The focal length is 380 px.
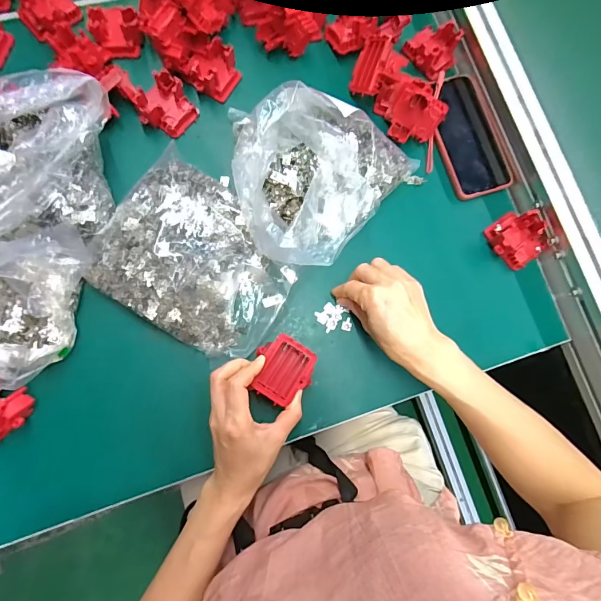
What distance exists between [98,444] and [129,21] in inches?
19.92

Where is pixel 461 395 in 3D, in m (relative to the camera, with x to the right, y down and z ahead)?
(0.155, 0.092, 0.367)

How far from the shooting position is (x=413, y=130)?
0.481 metres

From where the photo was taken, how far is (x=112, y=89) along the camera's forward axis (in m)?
0.453

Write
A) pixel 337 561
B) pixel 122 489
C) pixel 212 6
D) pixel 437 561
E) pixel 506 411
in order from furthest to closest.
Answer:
pixel 212 6 → pixel 122 489 → pixel 506 411 → pixel 337 561 → pixel 437 561

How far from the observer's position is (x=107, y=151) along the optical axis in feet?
1.517

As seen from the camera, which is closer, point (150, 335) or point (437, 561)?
point (437, 561)

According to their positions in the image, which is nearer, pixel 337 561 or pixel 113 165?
pixel 337 561

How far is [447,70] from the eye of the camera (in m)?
0.529

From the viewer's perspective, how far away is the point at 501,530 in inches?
11.79

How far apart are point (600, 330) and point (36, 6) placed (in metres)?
0.768

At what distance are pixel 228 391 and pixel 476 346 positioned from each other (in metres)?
0.327

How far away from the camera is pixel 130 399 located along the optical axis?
42.6 centimetres

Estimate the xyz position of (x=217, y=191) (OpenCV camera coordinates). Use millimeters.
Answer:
(-94, -123, 431)

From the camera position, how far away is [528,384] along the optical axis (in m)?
0.576

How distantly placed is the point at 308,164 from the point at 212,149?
12.5 cm

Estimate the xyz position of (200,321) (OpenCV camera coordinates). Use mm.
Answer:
(-112, 24, 426)

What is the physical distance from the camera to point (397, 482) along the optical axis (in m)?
0.442

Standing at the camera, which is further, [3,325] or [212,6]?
[212,6]

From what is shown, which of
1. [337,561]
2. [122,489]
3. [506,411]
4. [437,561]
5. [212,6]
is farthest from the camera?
[212,6]

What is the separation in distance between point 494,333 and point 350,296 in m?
0.222

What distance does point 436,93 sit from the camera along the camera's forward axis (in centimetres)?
50.1

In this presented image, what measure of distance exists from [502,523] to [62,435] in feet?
1.408
